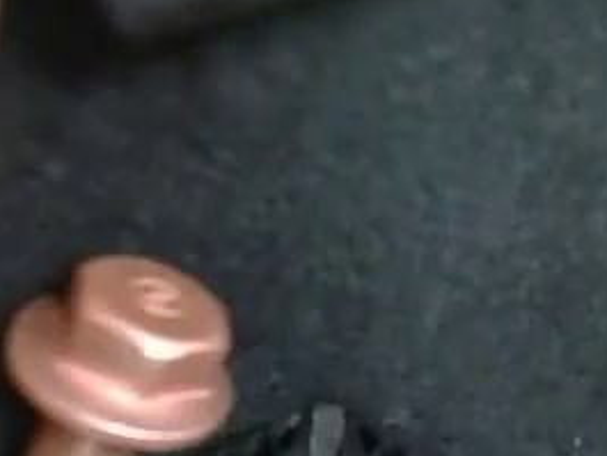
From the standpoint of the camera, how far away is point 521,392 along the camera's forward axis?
0.406ft

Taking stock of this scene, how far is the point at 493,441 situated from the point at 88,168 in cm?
5.9

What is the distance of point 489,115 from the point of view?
0.108 metres

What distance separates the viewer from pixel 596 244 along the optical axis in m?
0.116

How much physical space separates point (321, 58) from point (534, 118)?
2.3cm

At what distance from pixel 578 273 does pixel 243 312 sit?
0.126 ft

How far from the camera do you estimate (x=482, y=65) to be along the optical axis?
0.345ft

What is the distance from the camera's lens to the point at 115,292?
0.340 ft

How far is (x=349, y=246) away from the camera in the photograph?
0.113m

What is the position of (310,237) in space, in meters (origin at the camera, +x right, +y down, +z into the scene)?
(0.001, 0.001, 0.112)

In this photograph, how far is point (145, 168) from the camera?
10.7cm

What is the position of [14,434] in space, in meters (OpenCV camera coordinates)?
(-0.032, 0.023, 0.119)

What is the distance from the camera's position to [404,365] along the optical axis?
0.396 feet

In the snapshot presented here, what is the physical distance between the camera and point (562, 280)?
0.118 m

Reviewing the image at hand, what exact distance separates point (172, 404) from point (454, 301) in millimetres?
34

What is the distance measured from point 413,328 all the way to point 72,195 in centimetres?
4.0

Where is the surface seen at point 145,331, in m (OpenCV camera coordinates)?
(-0.015, 0.010, 0.101)
